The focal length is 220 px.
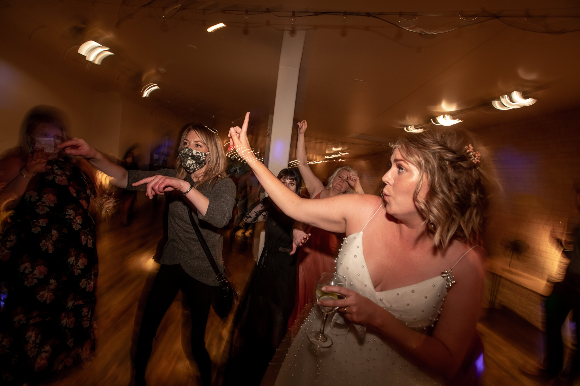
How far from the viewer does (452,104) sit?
2818 mm

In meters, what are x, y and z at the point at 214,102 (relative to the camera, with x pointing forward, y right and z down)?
(2.87, -1.01, -1.20)

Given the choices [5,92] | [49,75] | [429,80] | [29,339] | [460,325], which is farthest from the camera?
[429,80]

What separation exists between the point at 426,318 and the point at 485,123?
11.3 ft

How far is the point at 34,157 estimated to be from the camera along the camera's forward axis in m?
1.15

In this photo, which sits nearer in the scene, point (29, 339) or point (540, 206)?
point (29, 339)

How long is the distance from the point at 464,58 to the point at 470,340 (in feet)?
8.47

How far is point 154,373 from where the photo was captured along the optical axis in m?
1.57

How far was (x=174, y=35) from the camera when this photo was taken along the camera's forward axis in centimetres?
235

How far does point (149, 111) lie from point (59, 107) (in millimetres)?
849

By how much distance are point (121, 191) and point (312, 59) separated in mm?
4320

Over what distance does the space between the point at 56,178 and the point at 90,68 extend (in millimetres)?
1663

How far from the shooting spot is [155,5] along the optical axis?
7.00 feet

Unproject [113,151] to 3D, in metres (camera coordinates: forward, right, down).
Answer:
(2.06, -1.69, -0.40)

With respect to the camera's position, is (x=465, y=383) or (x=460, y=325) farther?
(x=465, y=383)

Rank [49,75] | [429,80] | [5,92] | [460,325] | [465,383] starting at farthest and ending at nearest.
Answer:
[429,80]
[49,75]
[5,92]
[465,383]
[460,325]

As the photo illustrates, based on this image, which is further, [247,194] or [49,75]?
[247,194]

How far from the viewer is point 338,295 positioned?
0.73 m

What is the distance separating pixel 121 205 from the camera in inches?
182

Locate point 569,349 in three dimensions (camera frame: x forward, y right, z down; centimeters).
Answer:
(192, 249, 140)

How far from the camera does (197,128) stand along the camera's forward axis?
1.25 m

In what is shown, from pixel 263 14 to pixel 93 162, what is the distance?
1922mm

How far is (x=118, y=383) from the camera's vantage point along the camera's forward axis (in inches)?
57.3
